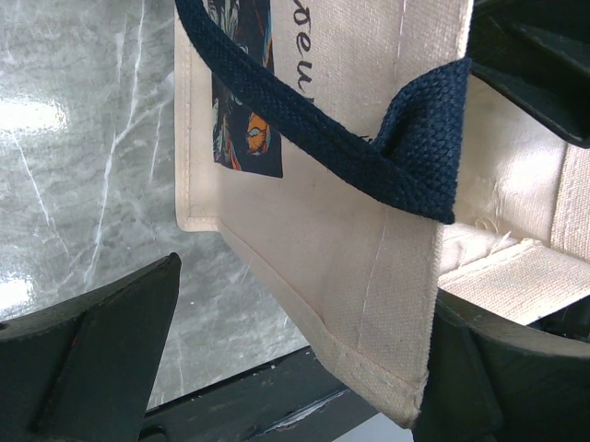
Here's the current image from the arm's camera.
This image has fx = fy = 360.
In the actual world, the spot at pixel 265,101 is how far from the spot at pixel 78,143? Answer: Approx. 8.7 inches.
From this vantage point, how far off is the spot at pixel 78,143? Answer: Approx. 9.9 inches.
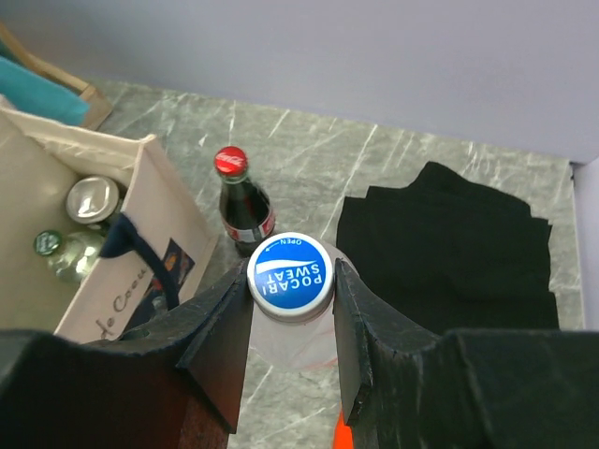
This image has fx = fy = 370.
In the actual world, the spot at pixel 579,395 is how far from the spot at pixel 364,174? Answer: Approx. 22.2 inches.
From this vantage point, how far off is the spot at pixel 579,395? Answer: Approx. 1.2 inches.
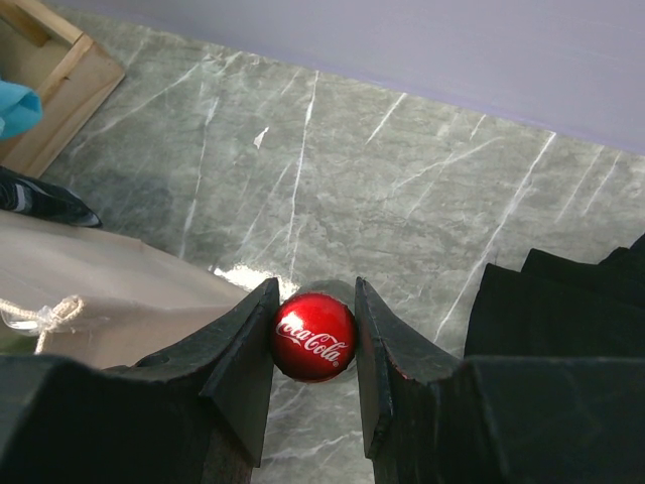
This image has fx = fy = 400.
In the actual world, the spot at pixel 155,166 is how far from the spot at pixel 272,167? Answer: Approx. 4.7 inches.
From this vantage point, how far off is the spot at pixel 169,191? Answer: Approx. 15.3 inches.
